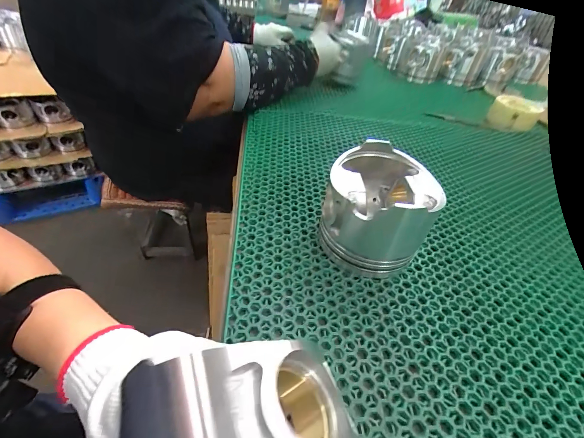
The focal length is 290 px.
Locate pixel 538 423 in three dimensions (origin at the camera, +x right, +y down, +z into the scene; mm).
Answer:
(189, 157, 224)

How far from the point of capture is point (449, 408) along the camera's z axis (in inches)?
8.88

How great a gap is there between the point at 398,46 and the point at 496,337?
2.847ft

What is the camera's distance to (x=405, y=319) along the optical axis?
278mm

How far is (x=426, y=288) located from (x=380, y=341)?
8.6 centimetres

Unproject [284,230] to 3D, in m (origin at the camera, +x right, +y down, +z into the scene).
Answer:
(-0.009, 0.013, 0.351)

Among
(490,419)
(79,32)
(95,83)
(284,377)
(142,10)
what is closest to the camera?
(284,377)

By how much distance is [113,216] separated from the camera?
121.5cm

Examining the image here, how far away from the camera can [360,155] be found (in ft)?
1.065

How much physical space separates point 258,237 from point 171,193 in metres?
0.617

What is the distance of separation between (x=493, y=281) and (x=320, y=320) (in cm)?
20.3

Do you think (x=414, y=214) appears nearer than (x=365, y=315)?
Yes

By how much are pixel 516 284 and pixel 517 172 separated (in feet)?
1.259

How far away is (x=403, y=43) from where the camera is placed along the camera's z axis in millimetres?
852

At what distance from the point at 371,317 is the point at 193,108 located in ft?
1.612

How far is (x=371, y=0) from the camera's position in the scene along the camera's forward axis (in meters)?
1.113

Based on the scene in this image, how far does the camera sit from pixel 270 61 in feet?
1.678

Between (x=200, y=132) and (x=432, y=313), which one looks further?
(x=200, y=132)

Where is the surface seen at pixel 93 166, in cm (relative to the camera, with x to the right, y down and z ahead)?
(-76.9, -20.1, 112.6)

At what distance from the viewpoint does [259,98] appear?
1.801ft

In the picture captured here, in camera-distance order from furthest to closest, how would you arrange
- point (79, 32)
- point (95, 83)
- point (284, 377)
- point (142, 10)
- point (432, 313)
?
1. point (95, 83)
2. point (79, 32)
3. point (142, 10)
4. point (432, 313)
5. point (284, 377)

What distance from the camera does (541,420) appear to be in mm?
226

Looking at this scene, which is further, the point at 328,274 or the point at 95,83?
the point at 95,83
